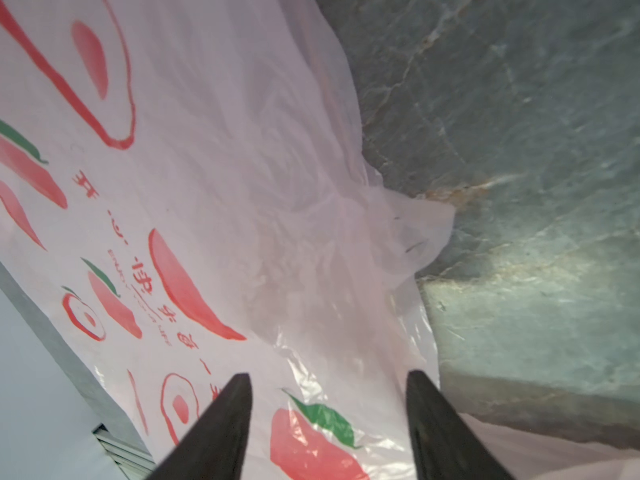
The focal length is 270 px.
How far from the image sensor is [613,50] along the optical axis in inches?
2.77

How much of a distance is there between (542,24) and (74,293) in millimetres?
324

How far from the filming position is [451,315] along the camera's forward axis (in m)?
0.119

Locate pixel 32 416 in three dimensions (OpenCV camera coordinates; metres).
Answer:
(-0.454, 0.259, 0.428)

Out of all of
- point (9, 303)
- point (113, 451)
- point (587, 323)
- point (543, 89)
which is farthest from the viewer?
point (113, 451)

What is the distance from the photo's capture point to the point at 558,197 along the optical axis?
88 millimetres

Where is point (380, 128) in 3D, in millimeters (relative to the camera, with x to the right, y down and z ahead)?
(23, -39, 101)

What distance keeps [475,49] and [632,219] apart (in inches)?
2.71

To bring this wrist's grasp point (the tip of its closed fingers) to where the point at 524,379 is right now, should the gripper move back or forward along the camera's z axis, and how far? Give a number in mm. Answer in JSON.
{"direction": "forward", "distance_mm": 23}

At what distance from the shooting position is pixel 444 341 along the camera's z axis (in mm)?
126

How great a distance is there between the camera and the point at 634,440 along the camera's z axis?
0.357ft

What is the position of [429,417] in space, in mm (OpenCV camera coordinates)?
(31, 47, 76)

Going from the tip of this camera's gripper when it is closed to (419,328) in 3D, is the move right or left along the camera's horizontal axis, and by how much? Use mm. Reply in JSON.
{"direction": "right", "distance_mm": 47}

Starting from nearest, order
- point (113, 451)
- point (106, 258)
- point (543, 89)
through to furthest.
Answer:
point (543, 89) → point (106, 258) → point (113, 451)

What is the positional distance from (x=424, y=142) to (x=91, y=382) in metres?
0.520

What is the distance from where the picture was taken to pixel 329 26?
0.094 m

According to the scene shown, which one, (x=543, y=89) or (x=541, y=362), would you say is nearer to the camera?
(x=543, y=89)

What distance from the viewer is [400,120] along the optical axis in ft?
0.319

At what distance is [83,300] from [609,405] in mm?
332

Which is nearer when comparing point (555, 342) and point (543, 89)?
point (543, 89)

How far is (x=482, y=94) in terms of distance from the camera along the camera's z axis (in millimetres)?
85

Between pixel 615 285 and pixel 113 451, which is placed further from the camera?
pixel 113 451

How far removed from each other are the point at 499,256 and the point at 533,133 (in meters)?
0.041

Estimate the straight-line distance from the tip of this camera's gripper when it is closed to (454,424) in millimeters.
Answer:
43

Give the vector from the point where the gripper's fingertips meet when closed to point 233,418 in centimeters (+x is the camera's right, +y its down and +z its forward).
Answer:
(-2.5, -0.1, -1.5)

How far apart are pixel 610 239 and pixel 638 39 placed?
53mm

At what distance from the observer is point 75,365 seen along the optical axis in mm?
391
